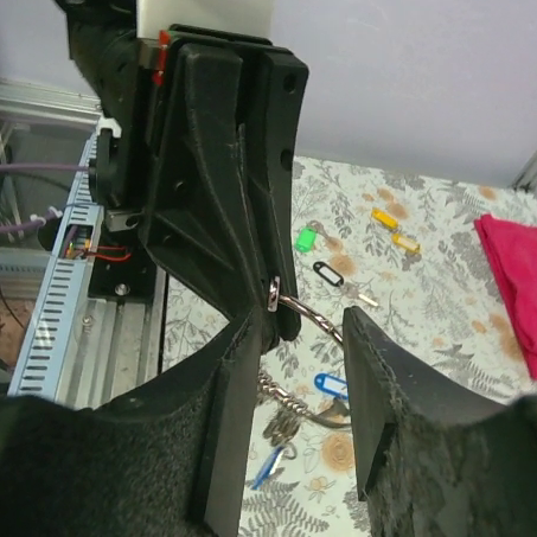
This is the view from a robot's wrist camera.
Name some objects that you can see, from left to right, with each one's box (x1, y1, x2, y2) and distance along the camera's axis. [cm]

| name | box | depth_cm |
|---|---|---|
| blue key tag | [251, 446, 286, 490] | 44.3 |
| black key tag | [313, 261, 344, 287] | 63.1 |
| blue key tag | [314, 373, 349, 401] | 51.9 |
| yellow key tag | [371, 209, 398, 231] | 74.3 |
| yellow key tag | [392, 234, 421, 254] | 72.0 |

